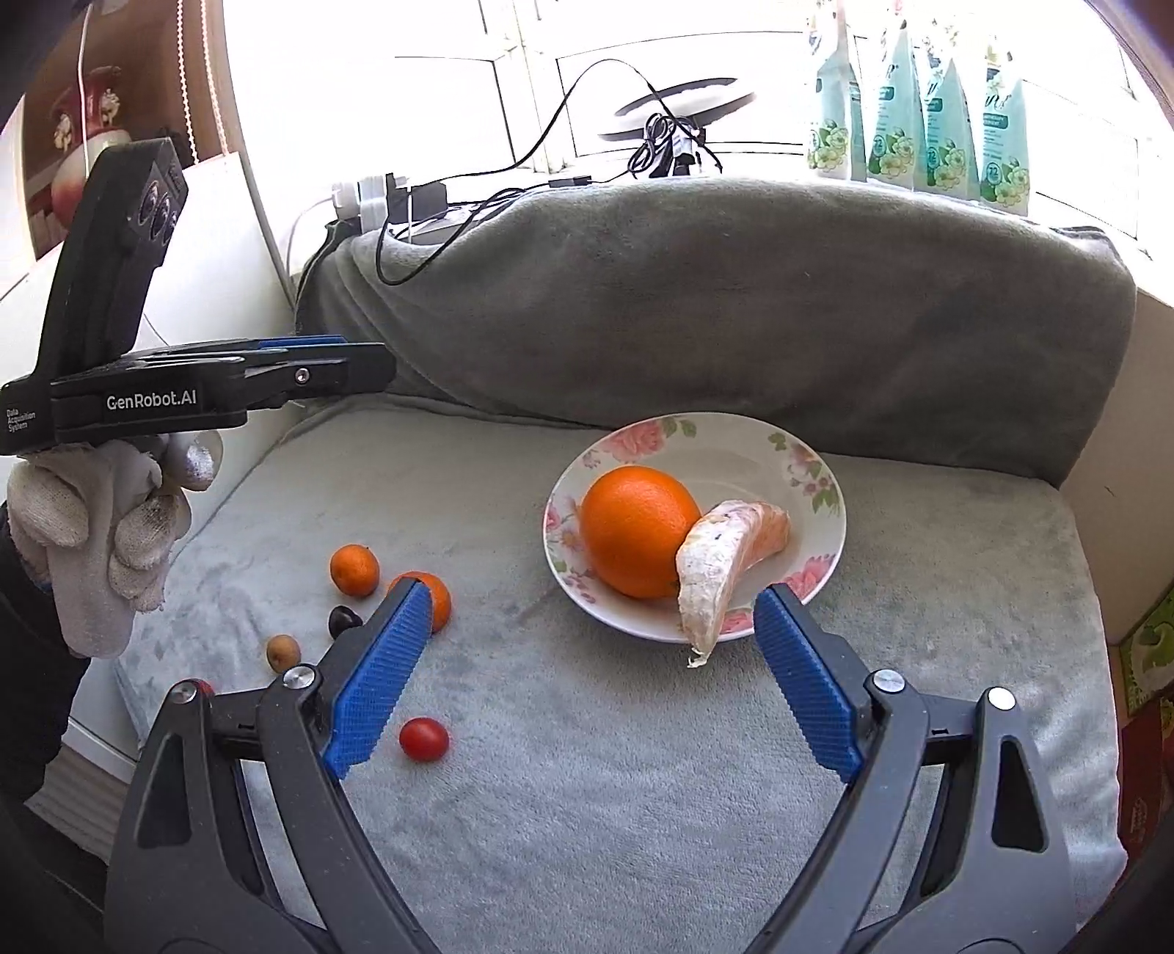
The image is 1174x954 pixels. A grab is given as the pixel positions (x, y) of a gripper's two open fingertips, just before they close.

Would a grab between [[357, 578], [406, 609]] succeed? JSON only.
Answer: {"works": false, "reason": "finger_hits_object"}

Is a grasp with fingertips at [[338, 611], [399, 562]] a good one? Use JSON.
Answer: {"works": false, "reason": "slips"}

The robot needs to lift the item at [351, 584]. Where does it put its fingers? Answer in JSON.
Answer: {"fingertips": [[332, 602], [390, 553]]}

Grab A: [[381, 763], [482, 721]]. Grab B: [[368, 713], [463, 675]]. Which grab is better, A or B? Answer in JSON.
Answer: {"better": "A", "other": "misses"}

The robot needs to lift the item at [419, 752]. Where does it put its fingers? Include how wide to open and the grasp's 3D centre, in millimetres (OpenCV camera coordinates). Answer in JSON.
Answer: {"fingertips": [[407, 778], [453, 709]], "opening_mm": 47, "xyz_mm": [-81, 142, 187]}

